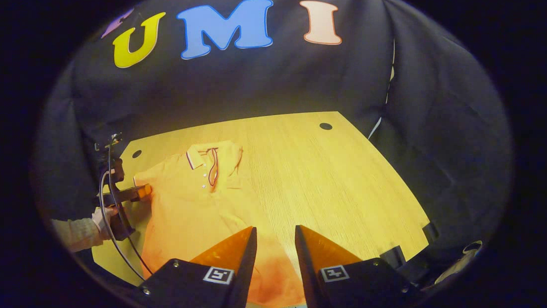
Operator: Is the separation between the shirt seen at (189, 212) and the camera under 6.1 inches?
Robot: Nope.
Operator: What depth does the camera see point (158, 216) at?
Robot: About 11.8 inches.
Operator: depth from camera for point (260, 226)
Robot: About 12.0 inches.
